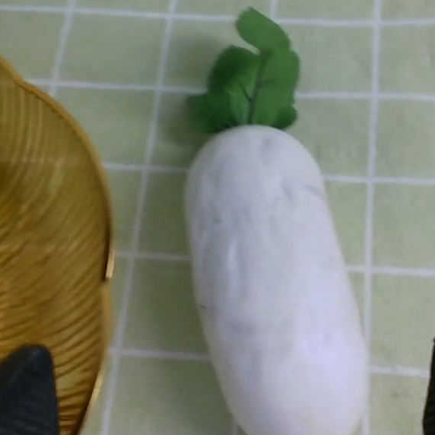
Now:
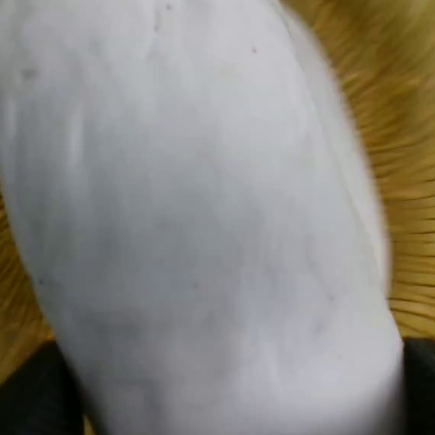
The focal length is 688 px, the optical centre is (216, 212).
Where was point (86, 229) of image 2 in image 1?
moved
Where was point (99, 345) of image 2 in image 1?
moved
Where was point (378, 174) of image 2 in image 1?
[26, 332]
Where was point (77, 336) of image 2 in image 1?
moved
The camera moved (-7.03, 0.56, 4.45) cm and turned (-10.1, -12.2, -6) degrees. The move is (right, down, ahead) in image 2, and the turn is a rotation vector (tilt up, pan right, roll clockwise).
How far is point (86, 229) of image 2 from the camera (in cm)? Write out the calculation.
In image 1: it moved, so can't triangulate
Depth: about 9.1 cm
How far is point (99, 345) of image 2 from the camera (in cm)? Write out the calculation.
In image 1: it moved, so can't triangulate
Depth: about 9.3 cm
